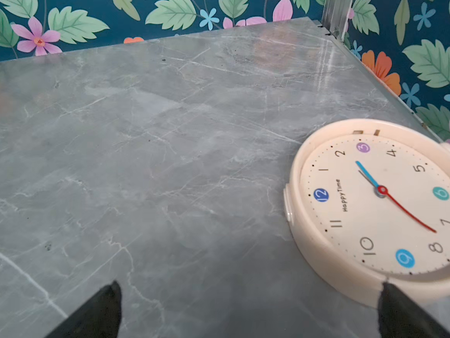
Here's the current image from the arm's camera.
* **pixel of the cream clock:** (x=383, y=202)
